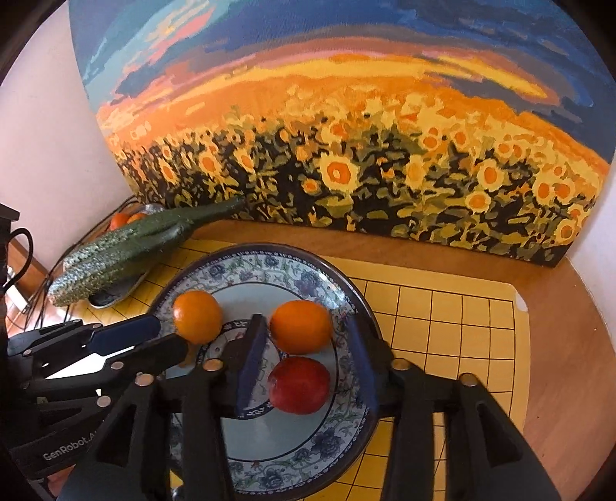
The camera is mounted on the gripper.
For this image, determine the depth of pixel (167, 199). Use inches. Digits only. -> 9.2
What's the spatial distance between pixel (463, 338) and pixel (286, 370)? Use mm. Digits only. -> 113
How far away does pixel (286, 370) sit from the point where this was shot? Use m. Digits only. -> 0.105
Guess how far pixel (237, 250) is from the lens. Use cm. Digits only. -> 17.3
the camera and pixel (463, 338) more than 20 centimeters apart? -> no
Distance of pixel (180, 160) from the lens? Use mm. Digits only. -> 183
